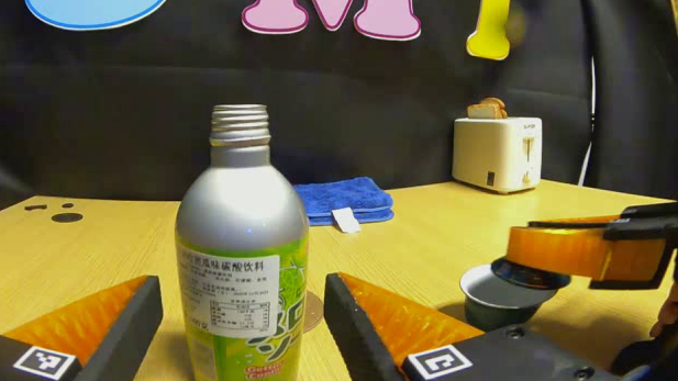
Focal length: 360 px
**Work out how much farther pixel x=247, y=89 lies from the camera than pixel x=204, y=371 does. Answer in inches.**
16.3 inches

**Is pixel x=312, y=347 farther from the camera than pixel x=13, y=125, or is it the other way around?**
pixel x=13, y=125

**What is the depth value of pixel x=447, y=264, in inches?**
17.1 inches

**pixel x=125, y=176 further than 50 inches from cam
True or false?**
false

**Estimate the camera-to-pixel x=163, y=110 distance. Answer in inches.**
21.3 inches

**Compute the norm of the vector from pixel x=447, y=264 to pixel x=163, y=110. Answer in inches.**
21.0 inches

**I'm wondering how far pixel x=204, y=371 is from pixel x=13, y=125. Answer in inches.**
24.6 inches

